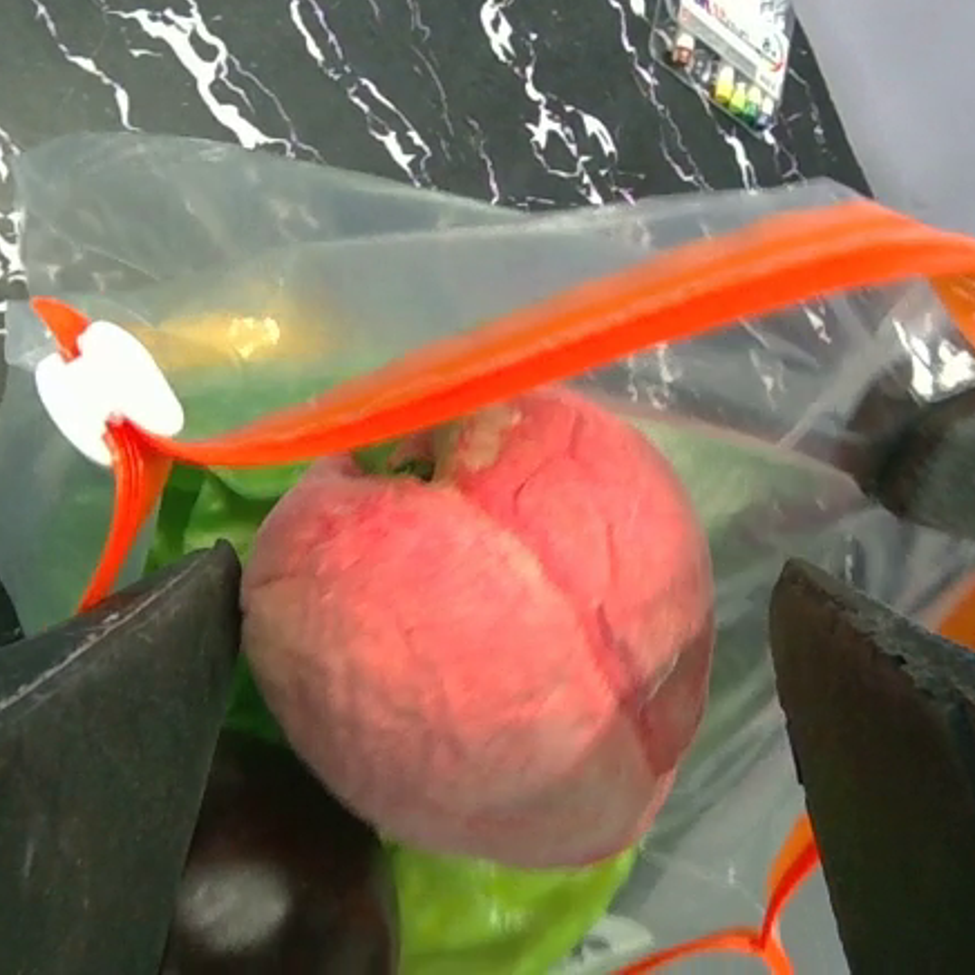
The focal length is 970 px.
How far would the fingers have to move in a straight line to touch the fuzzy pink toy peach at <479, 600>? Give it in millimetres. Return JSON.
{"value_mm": 23}
